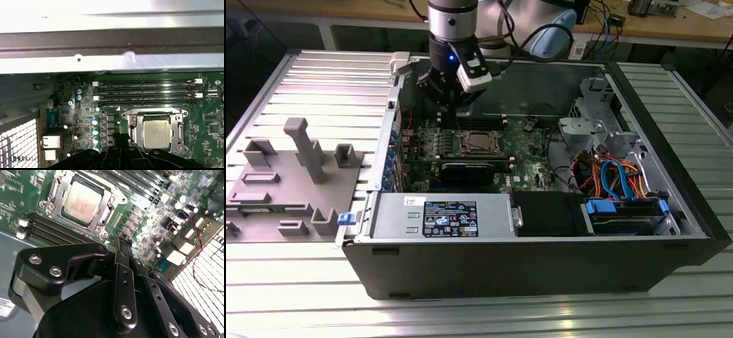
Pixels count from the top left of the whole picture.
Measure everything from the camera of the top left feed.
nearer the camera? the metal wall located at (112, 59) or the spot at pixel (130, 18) The metal wall located at (112, 59)
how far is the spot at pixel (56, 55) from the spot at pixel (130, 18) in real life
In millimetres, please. 208 mm
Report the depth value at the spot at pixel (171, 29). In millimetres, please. 62 mm
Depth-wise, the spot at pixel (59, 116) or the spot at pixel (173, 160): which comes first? The spot at pixel (173, 160)
